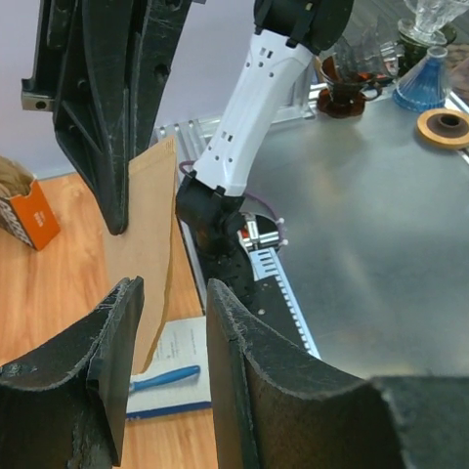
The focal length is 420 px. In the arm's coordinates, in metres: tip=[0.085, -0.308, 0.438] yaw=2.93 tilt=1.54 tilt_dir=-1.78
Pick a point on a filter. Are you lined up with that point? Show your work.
Filter: at (148, 225)
Spot straight below the gripper: below the picture
Error right in the picture ~ -0.012 m
Error up in the picture ~ 0.043 m
Picture right, in the arm's axes = (cos(yaw), sin(yaw)) = (cos(2.93), sin(2.93)) = (-0.978, 0.210)
Picture up, in the arm's axes = (-sin(yaw), cos(yaw)) = (-0.210, -0.978)
Move = error right * picture right + error up * picture up = -0.012 * (-0.978, 0.210) + 0.043 * (-0.210, -0.978) = (0.003, -0.045) m
New position = tip + move = (0.085, -0.308) + (0.003, -0.045) = (0.088, -0.353) m
Distance to move = sqrt(0.003**2 + (-0.045)**2) = 0.045 m
Lined up (within 0.02 m)? 0.045 >= 0.02, so no
